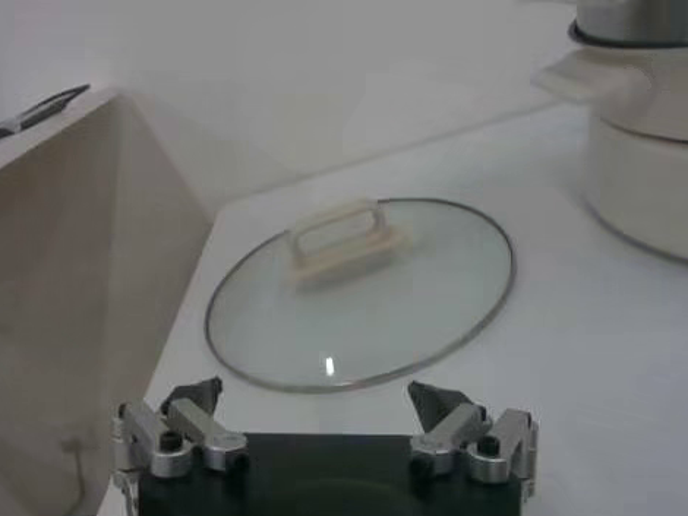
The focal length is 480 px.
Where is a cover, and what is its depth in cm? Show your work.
Pixel: (360, 288)
Opposite edges: (208, 344), (510, 244)
Size in the image = √((510 - 208)² + (344 - 244)²) = 318 px
Actual size ≈ 27.3 cm
Depth = focal length × actual size / size in the image = 480 × 27.3 / 318 = 41.2 cm
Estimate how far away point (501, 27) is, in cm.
59.3
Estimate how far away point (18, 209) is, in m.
0.742
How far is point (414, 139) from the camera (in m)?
0.668
